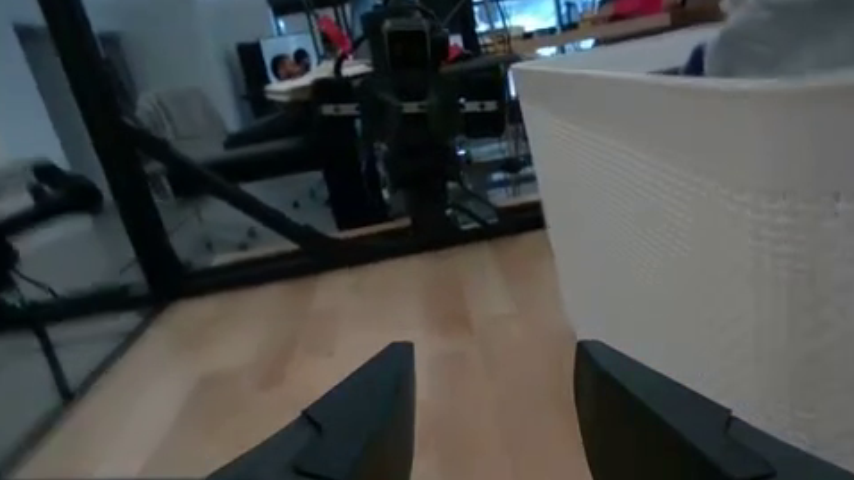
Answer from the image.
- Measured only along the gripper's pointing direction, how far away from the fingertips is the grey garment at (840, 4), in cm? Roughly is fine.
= 16
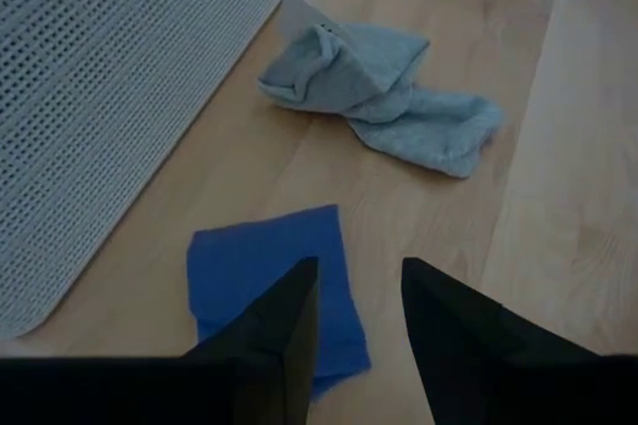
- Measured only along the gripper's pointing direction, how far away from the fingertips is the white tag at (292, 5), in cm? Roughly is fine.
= 26
